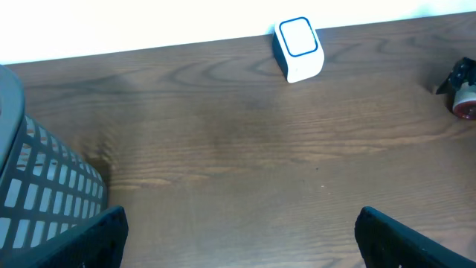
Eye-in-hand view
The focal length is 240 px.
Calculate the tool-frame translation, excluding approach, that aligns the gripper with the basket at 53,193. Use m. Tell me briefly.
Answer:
Shift 0.223 m left and 0.119 m down.
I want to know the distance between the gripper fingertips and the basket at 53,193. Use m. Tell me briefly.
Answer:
The basket at 53,193 lies roughly 0.297 m from the fingertips.
